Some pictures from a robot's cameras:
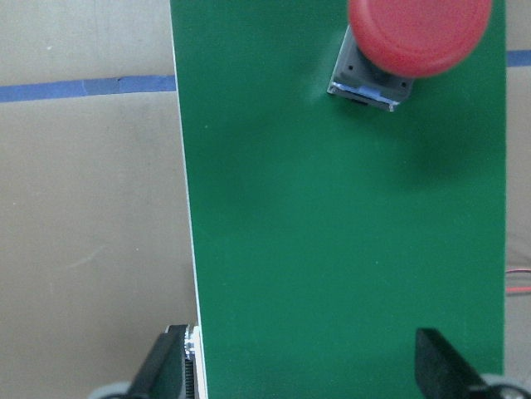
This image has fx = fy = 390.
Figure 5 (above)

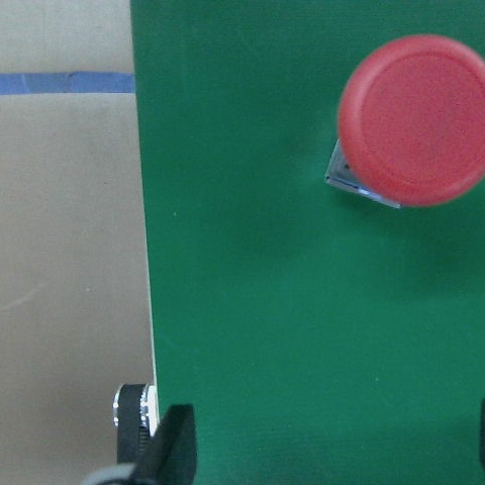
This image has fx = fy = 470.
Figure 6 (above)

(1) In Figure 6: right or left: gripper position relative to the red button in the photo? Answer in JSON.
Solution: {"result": "left"}
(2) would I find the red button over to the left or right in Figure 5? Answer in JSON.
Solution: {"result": "right"}
